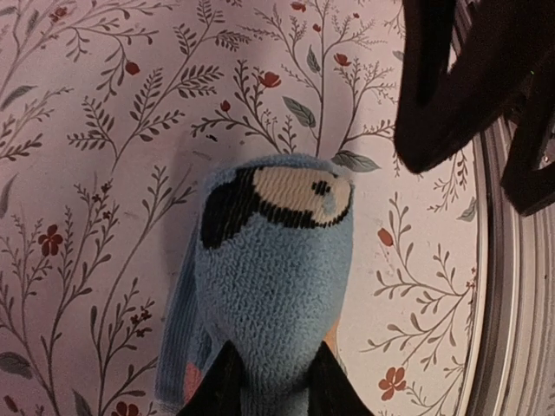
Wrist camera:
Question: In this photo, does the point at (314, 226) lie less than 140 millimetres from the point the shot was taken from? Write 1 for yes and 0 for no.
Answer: 1

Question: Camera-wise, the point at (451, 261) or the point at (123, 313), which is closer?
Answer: The point at (123, 313).

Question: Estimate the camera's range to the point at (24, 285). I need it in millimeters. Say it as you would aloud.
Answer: One hundred one millimetres.

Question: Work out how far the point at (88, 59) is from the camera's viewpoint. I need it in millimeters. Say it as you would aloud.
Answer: One hundred thirty-seven millimetres.

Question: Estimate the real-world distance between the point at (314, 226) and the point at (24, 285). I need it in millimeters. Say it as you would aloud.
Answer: One hundred thirty-four millimetres.

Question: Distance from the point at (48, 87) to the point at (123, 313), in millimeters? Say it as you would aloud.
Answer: One hundred thirty-three millimetres.

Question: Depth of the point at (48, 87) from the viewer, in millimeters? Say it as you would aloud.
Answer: One hundred twenty-seven millimetres.

